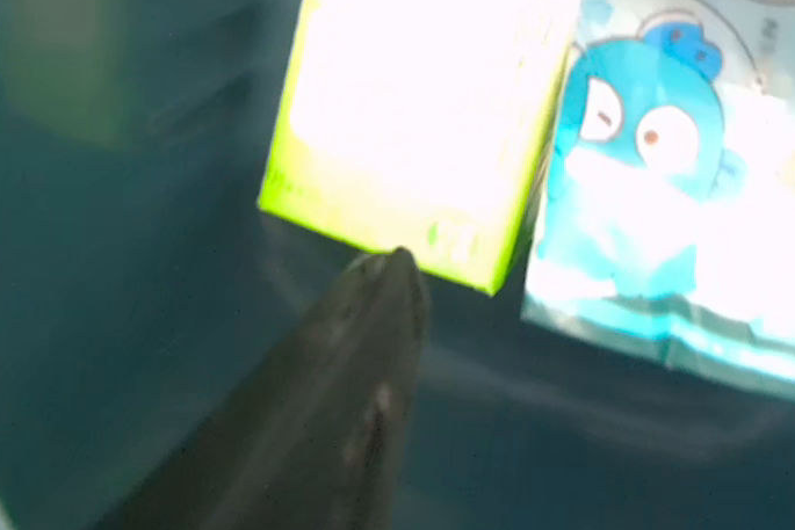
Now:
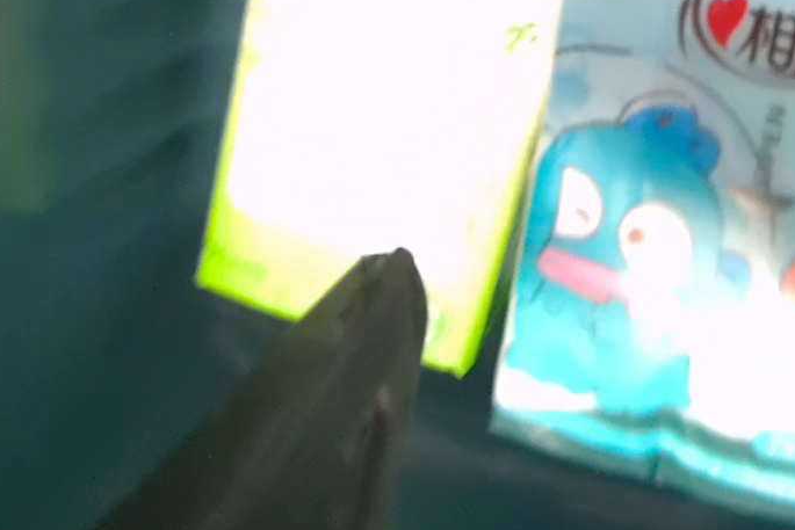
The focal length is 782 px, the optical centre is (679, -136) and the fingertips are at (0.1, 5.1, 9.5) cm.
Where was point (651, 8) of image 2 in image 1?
out of view
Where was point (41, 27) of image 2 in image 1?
out of view
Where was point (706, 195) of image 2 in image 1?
[711, 100]
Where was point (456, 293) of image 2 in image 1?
[489, 213]
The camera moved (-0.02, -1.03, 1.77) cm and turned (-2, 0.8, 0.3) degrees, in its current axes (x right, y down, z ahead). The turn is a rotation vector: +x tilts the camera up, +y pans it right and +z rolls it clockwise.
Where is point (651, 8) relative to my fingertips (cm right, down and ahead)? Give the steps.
Match in image 1: out of view, so can't triangulate
Estimated depth ≈ 9.7 cm
Right of the camera = (x - centre x) · depth / focal length = (651 - 679) · 9.7 / 782 = -0.3 cm
Down from the camera = (y - centre y) · depth / focal length = (8 - (-136)) · 9.7 / 782 = 1.8 cm
From the fingertips = (right, down, depth) - fingertips = (-0.3, 1.8, 9.7) - (0.1, 5.1, 9.5) = (-0.4, -3.3, 0.2) cm
Between the fingers? no
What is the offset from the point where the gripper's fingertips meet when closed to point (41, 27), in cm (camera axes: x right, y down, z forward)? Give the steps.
Match in image 1: out of view, so can't triangulate
Estimated depth ≈ 10.7 cm
Right of the camera = (x - centre x) · depth / focal length = (41 - 679) · 10.7 / 782 = -8.7 cm
Down from the camera = (y - centre y) · depth / focal length = (27 - (-136)) · 10.7 / 782 = 2.2 cm
From the fingertips = (right, down, depth) - fingertips = (-8.7, 2.2, 10.7) - (0.1, 5.1, 9.5) = (-8.8, -2.9, 1.2) cm
Between the fingers? no
